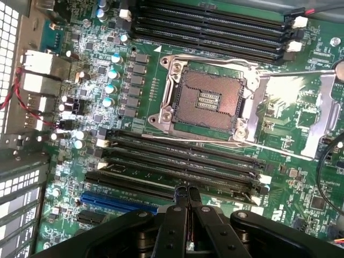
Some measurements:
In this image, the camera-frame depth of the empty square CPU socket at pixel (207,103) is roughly 197 millimetres.
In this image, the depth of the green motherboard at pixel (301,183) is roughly 194 millimetres.
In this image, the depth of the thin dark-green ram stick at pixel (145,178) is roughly 188 millimetres.
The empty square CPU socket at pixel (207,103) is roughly 58 millimetres across.
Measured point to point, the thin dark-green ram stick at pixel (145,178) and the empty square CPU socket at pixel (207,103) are 88 millimetres apart.
